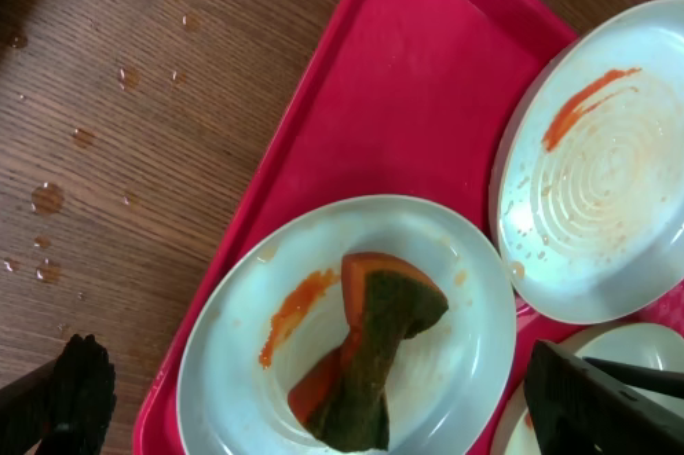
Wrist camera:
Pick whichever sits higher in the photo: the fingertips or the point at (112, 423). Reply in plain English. In the photo, the fingertips appear higher than the point at (112, 423).
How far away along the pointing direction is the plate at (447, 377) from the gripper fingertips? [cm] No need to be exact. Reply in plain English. The axial distance from the jaws to the plate at (447, 377) is 13 cm.
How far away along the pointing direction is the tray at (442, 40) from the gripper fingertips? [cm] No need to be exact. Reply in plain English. The axial distance from the jaws to the tray at (442, 40) is 17 cm.
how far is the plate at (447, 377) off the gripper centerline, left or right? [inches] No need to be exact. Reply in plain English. Relative to the jaws, the side-to-side position of the plate at (447, 377) is 3 in to the right.
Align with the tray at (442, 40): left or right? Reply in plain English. In this image, the tray at (442, 40) sits on the gripper's right.
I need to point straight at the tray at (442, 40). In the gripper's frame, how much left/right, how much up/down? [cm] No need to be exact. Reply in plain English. Aligning the claw with the tray at (442, 40) in the gripper's own frame takes 6 cm to the right and 5 cm up.
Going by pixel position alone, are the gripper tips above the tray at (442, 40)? No.
